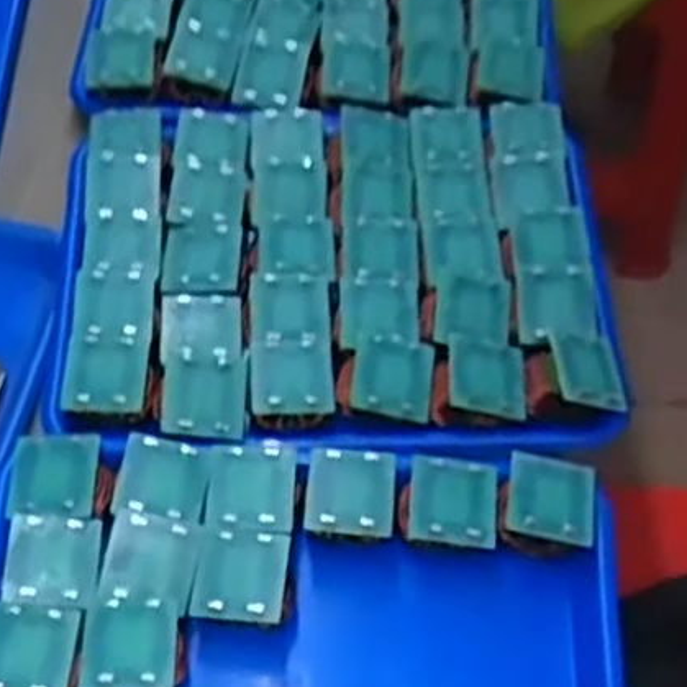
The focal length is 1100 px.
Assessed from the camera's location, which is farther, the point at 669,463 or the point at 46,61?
the point at 669,463

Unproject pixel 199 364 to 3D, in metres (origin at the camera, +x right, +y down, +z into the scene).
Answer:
(-0.082, 0.012, 0.622)

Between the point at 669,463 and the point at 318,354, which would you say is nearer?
the point at 318,354

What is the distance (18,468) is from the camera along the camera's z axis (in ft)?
1.889

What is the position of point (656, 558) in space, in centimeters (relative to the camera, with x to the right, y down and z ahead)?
(23.8, 16.4, 83.5)

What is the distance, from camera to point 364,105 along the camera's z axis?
76.9 cm

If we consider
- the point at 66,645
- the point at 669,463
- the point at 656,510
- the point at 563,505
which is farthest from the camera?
the point at 669,463

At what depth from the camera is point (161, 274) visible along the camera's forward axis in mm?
662

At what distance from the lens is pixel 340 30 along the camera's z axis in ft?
2.644

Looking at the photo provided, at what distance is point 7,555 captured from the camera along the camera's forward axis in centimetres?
54.5

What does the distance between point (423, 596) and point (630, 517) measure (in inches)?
13.00

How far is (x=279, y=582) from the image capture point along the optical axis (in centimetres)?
54.0

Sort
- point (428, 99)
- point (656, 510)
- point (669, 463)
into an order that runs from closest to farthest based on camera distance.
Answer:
1. point (428, 99)
2. point (656, 510)
3. point (669, 463)

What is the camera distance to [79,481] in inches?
22.43

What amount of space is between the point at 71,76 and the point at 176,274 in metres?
0.224

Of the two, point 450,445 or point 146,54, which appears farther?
point 146,54

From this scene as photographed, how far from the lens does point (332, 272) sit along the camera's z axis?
66.3 centimetres

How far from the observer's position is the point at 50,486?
56.8 centimetres

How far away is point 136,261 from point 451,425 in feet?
0.696

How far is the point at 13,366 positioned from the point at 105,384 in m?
0.078

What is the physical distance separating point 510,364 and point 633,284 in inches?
48.68

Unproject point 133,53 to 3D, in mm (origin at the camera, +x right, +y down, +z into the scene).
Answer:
(-147, -202, 787)

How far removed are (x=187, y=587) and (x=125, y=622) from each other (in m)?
0.035
